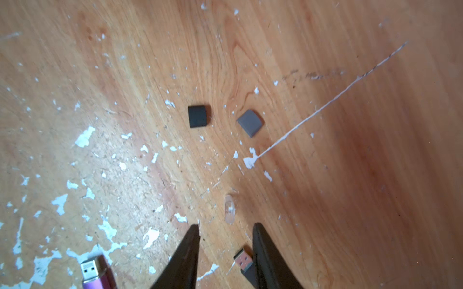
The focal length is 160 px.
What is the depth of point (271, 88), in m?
0.14
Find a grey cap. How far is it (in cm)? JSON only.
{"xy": [250, 122], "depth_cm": 13.9}
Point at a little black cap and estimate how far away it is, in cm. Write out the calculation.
Pixel: (198, 116)
Edge pixels: (188, 117), (207, 115)
Size in the image = sqrt((207 - 188)^2 + (117 - 115)^2) = 19 px
Physical size ≈ 1.6 cm
Depth = focal length * physical size / size in the image = 160 * 1.6 / 19 = 13.5 cm
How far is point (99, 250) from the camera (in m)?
0.14
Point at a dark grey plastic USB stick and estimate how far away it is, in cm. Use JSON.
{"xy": [244, 265], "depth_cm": 14.3}
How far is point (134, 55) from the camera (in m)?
0.14
